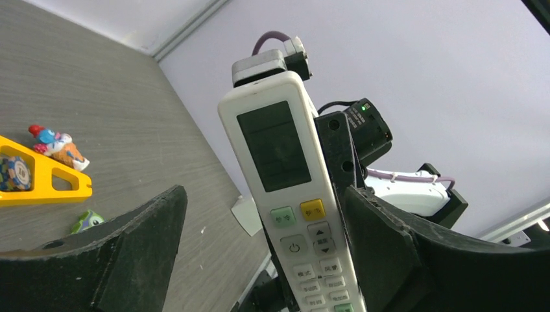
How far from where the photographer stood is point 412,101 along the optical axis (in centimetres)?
78.7

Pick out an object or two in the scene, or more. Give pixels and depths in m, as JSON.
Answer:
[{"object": "remote", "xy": [285, 175], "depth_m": 0.119}, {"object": "small figurine", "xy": [55, 144], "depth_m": 0.362}]

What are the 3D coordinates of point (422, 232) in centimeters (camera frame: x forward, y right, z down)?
(8.3, 4.4, 2.3)

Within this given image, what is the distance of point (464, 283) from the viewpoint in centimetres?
6.0

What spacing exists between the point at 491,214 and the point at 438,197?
1.592 ft

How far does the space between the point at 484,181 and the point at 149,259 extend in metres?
0.901

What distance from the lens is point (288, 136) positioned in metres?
0.111

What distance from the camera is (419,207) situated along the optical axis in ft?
1.401

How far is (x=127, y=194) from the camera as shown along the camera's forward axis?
0.467 metres

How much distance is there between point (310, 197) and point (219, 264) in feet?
1.648

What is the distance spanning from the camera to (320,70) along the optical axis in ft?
2.744

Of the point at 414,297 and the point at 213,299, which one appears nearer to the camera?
the point at 414,297

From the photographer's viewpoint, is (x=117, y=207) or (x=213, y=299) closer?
(x=117, y=207)

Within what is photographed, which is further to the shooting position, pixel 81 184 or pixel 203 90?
pixel 203 90

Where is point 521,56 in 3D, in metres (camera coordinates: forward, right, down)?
(0.728, 0.648, -0.262)

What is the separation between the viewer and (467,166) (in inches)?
30.07

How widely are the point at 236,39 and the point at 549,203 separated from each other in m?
0.984

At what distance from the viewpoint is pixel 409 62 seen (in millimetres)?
785
